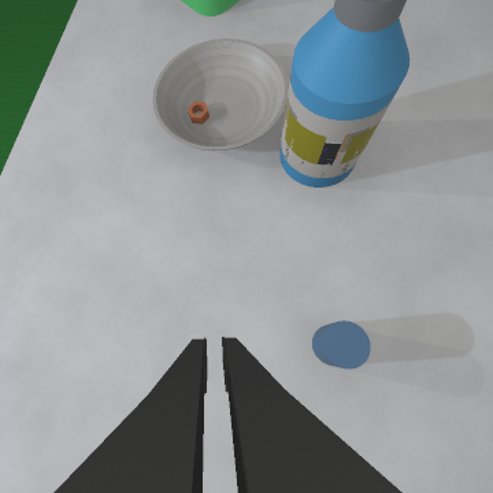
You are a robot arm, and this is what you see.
Which horizontal and vertical shift centers the end effector on the bottle? A rough figure will do. Answer: 6cm to the right; 12cm up
For the fingers to point straight at the bowl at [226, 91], how much horizontal and vertical travel is needed? A rough figure will do. Answer: 1cm to the right; 17cm up
Is the gripper lined up with the cylinder to within 4.5cm? Answer: nope
Identify whether the end effector should move up or down in the wrist image to point at the nut. Answer: up
Give me the depth of the cylinder. A rough figure will do. Answer: about 19cm
Pick whichever of the point at [434, 212] and the point at [427, 355] is closer to the fingertips. Answer: the point at [427, 355]
Estimate how far the point at [462, 93] sits to the left or right of the gripper tips. A rough figure will do. Answer: 20cm to the right
